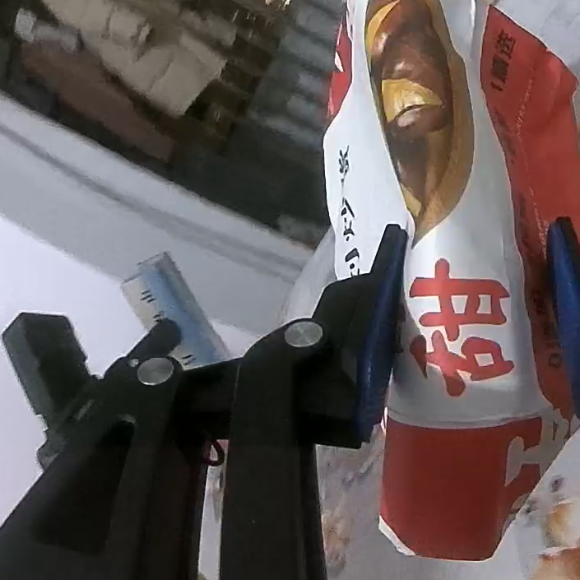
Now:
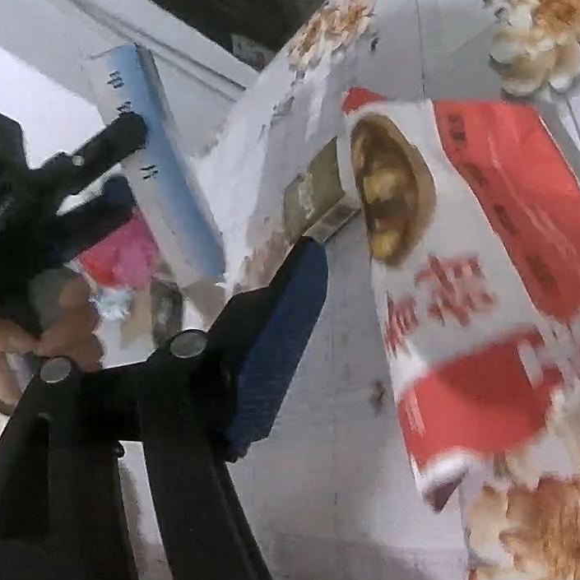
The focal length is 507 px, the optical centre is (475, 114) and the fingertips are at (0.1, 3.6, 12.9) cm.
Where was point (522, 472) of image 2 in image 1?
[565, 536]
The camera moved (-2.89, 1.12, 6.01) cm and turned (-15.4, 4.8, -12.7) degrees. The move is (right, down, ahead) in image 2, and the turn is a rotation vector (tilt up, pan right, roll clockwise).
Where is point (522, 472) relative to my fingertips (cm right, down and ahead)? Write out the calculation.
Same point in image 1: (565, 536)
Lens distortion: too large to triangulate
Depth ≈ 14.9 cm
Right of the camera ≈ 1.7 cm
Down from the camera ≈ 12.9 cm
Offset = (right, down, depth) - fingertips = (1.7, 12.9, 14.9) - (0.1, 3.6, 12.9) = (1.6, 9.3, 2.0) cm
Is that point where the fingertips would close? no
